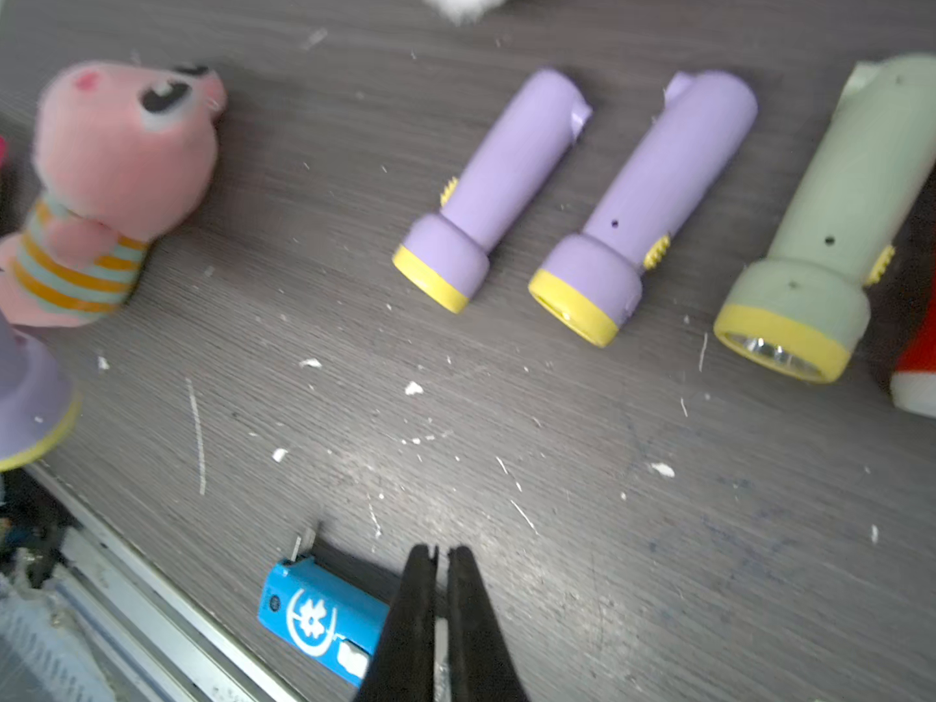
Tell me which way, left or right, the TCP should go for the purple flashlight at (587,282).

Right.

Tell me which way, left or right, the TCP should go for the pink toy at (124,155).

Left.

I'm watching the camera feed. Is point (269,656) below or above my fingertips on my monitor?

Below.

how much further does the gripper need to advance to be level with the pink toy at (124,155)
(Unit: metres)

0.209 metres.

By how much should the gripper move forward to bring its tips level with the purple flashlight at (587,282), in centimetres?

11.2 centimetres.

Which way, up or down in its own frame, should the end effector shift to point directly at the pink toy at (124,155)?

Up.

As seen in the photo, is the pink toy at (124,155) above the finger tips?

Yes.

